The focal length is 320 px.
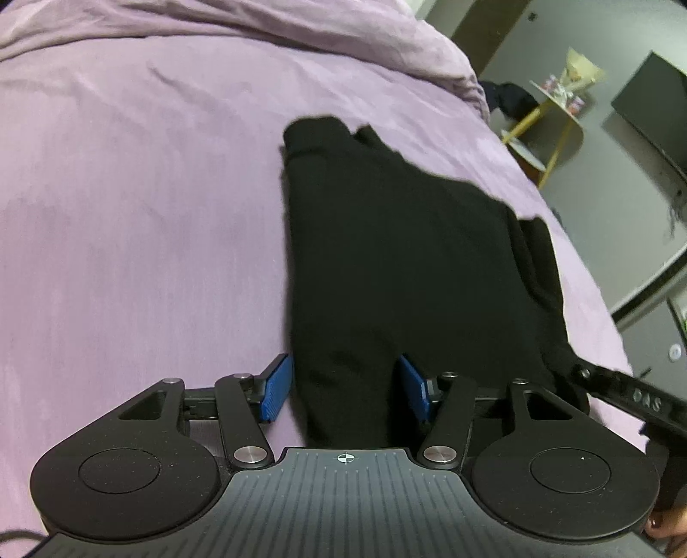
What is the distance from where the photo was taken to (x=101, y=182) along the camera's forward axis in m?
0.18

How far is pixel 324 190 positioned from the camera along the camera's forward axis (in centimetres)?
21.1

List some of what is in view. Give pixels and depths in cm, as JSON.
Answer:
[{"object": "yellow-legged side table", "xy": [529, 122], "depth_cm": 146.0}, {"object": "purple bed cover", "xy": [150, 214], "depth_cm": 18.0}, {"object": "black garment", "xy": [386, 241], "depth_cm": 20.2}]

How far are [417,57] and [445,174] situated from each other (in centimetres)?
49.8

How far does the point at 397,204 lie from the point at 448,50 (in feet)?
2.43

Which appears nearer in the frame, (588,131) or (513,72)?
(588,131)

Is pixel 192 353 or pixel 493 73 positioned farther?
pixel 493 73

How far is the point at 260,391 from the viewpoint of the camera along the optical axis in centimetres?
9.9

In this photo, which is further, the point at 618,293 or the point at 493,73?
the point at 493,73

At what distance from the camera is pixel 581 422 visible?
60mm

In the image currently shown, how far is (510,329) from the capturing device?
197 mm

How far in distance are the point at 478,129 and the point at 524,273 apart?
0.45 meters

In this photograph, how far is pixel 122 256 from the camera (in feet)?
0.50

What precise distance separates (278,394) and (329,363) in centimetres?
3.5

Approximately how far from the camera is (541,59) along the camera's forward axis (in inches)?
64.19

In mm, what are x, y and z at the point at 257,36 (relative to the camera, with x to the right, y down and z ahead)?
(-170, -488, 476)

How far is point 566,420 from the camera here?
0.06m

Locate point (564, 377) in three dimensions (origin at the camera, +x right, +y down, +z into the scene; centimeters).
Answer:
(15.6, 6.6, 18.0)
